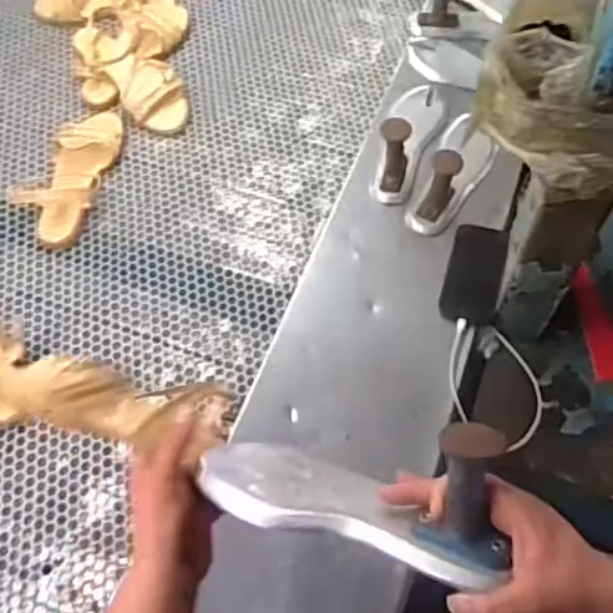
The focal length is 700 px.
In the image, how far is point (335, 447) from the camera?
84.0 centimetres

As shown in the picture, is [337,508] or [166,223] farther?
[166,223]

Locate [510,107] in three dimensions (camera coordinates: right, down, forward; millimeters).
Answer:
(182, -177, 615)

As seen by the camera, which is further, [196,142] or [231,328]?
[196,142]

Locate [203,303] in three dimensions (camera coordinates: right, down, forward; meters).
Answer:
(-0.142, -0.005, 0.984)

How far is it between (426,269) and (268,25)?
613 mm

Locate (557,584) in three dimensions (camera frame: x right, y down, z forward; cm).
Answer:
(15.9, 17.6, 45.0)

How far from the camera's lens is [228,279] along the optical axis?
3.276ft

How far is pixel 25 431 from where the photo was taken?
89.3cm

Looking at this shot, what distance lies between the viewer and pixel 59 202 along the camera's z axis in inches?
42.18

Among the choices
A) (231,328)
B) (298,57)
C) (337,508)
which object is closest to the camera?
(337,508)

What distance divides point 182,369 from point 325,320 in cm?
19.8

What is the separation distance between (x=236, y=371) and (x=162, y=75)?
20.99 inches

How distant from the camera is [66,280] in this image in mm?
1018

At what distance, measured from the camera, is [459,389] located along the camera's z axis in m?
0.87

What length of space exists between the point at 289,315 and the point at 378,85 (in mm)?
466

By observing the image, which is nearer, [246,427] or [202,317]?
[246,427]

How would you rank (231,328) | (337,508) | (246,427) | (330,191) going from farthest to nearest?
(330,191) > (231,328) > (246,427) > (337,508)

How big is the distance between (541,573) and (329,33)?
1.04 meters

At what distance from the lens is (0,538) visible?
2.744 ft

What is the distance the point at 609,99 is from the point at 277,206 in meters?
0.57

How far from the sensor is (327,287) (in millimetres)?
940

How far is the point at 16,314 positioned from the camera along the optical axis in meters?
0.97
